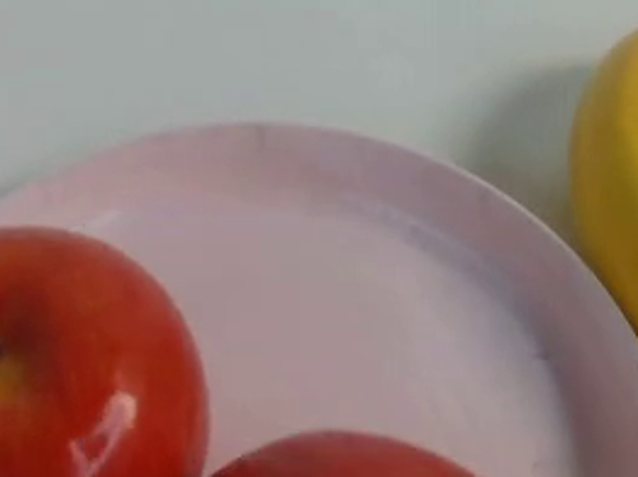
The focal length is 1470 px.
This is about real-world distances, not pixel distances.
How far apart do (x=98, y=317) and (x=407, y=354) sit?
10.6 centimetres

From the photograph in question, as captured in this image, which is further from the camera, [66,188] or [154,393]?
[66,188]

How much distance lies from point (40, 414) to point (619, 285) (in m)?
0.16

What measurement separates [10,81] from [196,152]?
66 millimetres

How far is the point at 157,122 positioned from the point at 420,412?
11.4 cm

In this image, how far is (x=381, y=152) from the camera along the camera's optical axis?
0.39 m

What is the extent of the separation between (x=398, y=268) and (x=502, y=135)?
59 millimetres

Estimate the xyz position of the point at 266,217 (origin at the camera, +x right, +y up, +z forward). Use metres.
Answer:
(-0.014, 0.005, 0.390)

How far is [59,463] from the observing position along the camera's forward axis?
273mm

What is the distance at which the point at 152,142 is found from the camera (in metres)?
0.38

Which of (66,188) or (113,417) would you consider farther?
(66,188)

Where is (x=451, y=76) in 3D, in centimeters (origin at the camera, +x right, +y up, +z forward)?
(3.9, 4.7, 43.0)

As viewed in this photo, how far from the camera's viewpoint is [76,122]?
411mm

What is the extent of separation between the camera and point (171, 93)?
41.9 cm

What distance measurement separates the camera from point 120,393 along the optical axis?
0.28 meters

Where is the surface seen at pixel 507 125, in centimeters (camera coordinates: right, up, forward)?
(5.4, 3.2, 42.1)

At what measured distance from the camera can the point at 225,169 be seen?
0.39 metres

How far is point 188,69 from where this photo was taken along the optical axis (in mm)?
425

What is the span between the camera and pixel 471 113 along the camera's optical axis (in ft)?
1.39

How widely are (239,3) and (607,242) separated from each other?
0.14 meters
